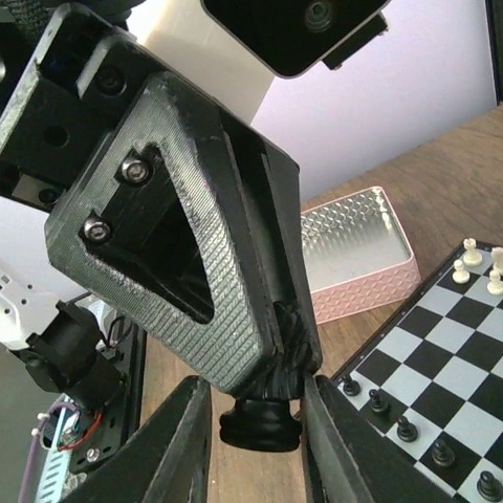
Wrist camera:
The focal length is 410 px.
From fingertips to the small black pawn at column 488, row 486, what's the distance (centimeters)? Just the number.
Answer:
26.4
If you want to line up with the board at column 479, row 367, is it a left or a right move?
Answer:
right
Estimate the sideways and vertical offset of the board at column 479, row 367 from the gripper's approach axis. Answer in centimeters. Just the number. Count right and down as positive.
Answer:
19.0, 16.1
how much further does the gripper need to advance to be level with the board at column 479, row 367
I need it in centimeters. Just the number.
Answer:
19.9
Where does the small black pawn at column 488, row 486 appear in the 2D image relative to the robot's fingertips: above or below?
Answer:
below
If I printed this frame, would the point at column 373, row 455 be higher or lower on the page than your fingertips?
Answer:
lower
